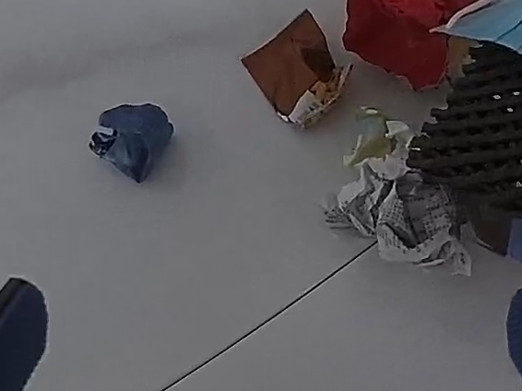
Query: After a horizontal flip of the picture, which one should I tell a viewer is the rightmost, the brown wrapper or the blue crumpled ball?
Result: the blue crumpled ball
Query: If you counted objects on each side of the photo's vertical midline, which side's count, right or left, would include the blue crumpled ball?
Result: left
